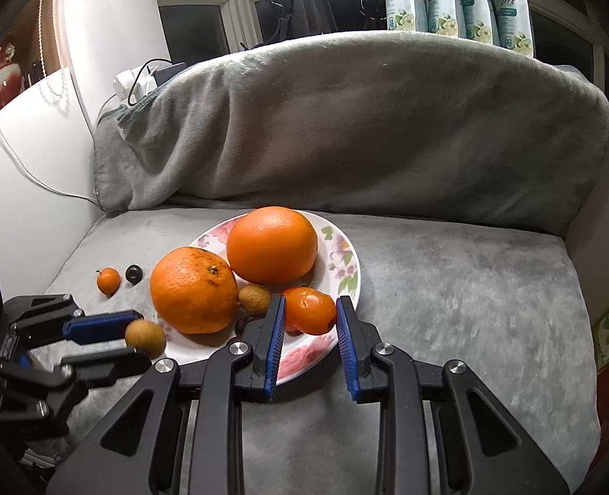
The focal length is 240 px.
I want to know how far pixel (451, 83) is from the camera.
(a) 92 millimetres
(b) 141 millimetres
b
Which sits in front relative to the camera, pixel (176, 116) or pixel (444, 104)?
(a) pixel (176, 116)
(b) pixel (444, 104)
b
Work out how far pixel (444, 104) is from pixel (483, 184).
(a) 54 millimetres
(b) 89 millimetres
b
